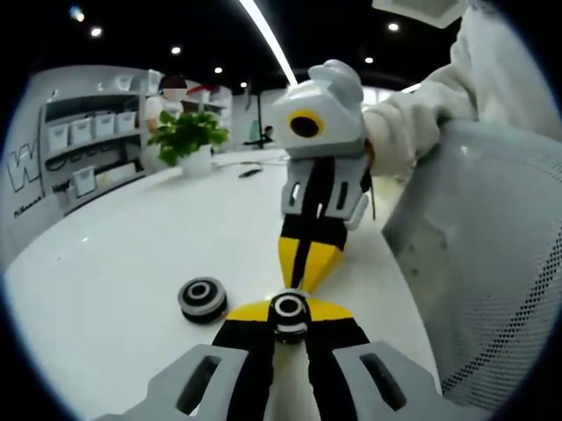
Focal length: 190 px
From where the picture was taken, the point at (379,85) is about 3.577 metres away.
The real-world distance between the point at (275,239) and the point at (332,105) is approximately 0.176 metres.
The depth of the point at (275,239) is 0.244 metres.
The real-world distance between the point at (259,134) and the point at (165,298) is approximately 2.064 metres.
